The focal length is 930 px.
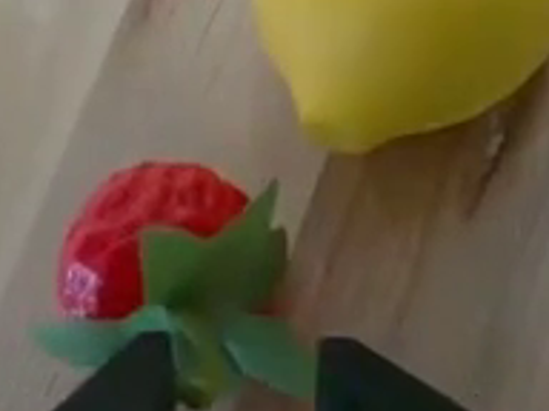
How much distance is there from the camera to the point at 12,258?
153mm

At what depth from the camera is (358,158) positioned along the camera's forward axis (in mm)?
145

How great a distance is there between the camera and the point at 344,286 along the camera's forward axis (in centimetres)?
13.7

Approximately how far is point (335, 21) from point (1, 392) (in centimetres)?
7.6

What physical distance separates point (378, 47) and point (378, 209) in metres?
0.029

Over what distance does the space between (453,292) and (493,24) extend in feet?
0.120

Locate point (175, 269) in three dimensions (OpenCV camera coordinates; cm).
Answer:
(-1.2, 0.8, 11.0)

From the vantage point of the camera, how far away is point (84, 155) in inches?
6.18

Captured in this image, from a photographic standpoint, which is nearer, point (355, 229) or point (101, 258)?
point (101, 258)

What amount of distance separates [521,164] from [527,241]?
0.012 metres

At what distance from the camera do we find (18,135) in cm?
16.1

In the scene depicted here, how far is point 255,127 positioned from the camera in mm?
152

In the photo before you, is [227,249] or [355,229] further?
[355,229]

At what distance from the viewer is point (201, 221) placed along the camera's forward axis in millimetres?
118

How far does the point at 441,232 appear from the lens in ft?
0.447

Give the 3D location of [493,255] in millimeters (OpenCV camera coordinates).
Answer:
(30, 7, 133)
